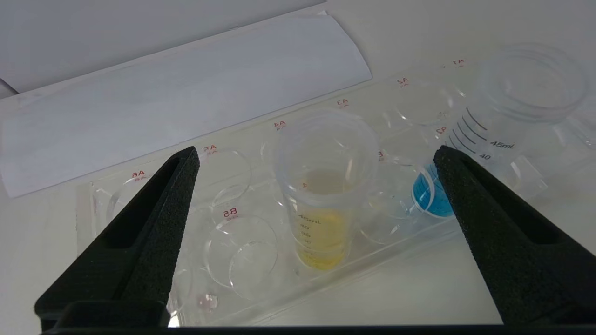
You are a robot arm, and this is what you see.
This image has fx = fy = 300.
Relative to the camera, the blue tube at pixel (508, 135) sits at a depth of 10.2 cm.
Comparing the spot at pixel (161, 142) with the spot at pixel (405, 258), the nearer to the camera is the spot at pixel (405, 258).
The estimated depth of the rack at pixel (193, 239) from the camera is 20.0 cm.
